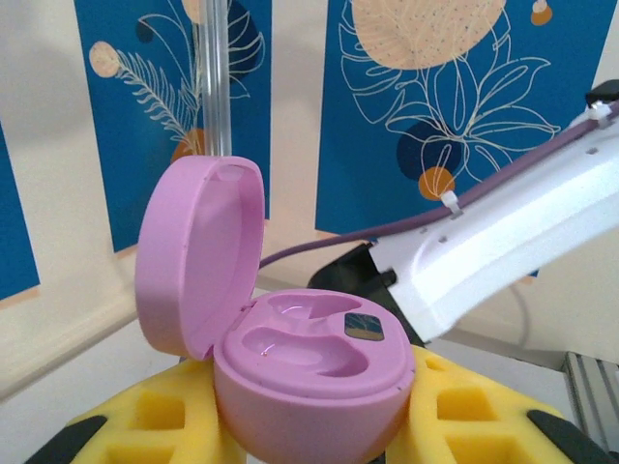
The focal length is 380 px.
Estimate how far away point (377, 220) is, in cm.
73.7
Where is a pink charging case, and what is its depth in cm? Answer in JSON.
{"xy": [314, 364], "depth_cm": 7.1}
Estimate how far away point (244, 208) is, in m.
0.10
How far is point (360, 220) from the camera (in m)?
0.75
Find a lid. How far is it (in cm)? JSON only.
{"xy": [203, 224], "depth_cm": 8.4}
